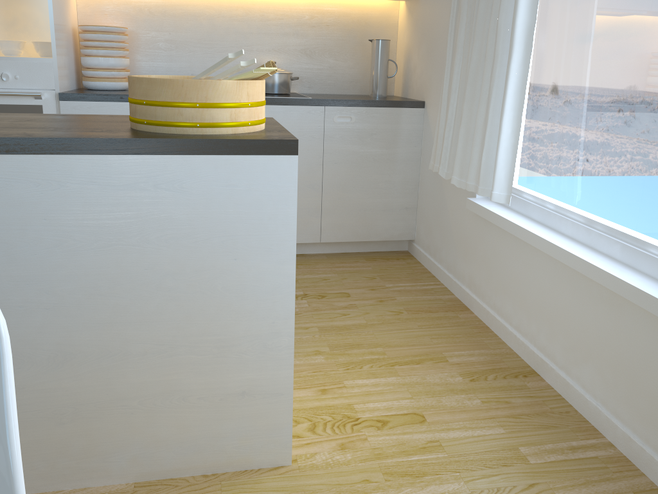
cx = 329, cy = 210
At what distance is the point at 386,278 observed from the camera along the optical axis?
10.4 feet

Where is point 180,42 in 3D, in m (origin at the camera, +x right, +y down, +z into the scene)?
(-0.93, -1.05, 3.54)

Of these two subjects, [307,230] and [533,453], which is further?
[307,230]

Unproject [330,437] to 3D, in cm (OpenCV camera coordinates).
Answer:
(1, 71, 179)

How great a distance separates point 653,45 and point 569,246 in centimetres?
70

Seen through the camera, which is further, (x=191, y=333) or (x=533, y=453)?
(x=533, y=453)

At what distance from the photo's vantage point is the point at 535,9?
85.2 inches

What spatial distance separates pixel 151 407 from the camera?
5.00 feet

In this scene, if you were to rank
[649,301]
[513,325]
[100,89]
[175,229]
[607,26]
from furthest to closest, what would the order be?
[100,89] > [513,325] > [607,26] > [649,301] > [175,229]

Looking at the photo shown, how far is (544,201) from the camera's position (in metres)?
2.30

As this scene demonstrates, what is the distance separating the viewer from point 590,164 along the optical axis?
204cm

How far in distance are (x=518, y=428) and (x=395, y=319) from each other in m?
0.87

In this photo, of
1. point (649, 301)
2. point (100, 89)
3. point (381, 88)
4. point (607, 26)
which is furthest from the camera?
point (381, 88)

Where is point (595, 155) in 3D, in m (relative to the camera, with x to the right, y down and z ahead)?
(0.94, -0.19, 2.01)

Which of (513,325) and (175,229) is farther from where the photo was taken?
(513,325)

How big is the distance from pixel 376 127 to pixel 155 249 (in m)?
2.11

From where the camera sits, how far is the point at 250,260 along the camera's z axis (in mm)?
1478

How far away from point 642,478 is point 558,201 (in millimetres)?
1000

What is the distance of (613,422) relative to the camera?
1.80 m

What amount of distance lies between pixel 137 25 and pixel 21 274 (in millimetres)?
2493

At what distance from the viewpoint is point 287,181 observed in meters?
1.45

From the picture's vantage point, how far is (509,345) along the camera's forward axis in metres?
2.42

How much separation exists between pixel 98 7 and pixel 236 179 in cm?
255
